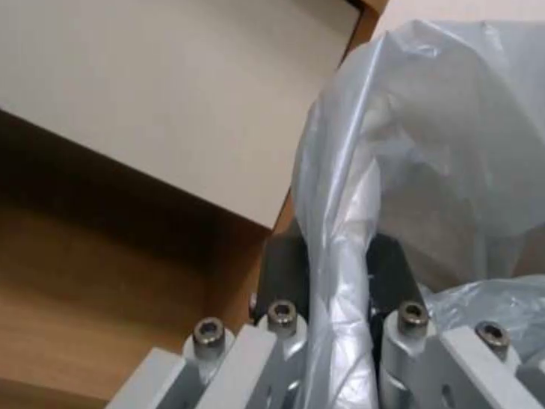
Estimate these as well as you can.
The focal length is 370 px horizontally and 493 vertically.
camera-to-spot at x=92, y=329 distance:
42.3 cm.
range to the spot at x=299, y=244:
12.5 cm.
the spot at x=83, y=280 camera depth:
46.0 cm.
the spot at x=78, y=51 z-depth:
23.7 cm.
